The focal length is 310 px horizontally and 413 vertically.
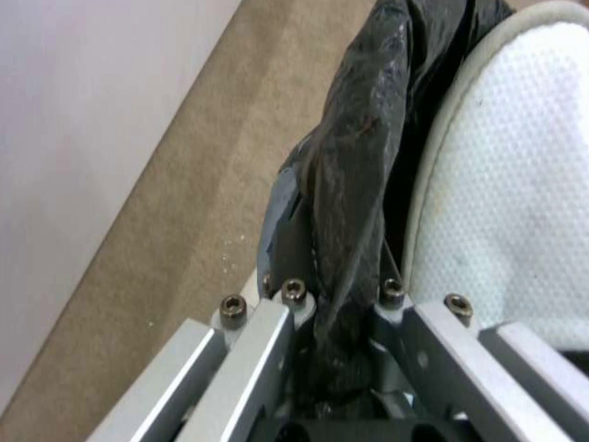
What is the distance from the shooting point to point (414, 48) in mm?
127

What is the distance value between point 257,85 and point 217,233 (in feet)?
1.113

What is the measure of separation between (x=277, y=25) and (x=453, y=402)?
96.2 cm

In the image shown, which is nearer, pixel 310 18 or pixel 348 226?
pixel 348 226

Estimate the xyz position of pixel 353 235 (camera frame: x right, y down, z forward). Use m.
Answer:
(0.019, 0.003, 0.097)

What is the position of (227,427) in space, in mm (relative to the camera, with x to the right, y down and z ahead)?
(-13, 31, 61)

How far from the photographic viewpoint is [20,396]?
17.95 inches

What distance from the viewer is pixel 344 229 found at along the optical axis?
9.8 centimetres

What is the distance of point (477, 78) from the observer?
14.6 cm

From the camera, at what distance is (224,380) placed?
0.230 feet

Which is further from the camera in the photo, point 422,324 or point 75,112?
point 75,112

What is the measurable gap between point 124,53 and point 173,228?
9.35 inches

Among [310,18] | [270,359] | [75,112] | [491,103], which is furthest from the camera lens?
[310,18]

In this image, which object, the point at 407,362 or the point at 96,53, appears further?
the point at 96,53

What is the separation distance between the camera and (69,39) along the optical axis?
377 millimetres

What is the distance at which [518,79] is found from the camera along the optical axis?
0.142 metres

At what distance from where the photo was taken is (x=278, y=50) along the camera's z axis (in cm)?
86.2

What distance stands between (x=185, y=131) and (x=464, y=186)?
627 millimetres

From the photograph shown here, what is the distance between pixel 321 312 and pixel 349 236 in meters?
0.020

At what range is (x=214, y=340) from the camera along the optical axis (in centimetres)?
8.7

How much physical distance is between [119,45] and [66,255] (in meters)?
0.256

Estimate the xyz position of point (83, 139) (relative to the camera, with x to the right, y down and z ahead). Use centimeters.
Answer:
(-30.9, -8.9, 44.6)

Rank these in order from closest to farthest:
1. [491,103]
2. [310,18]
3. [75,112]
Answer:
[491,103] < [75,112] < [310,18]
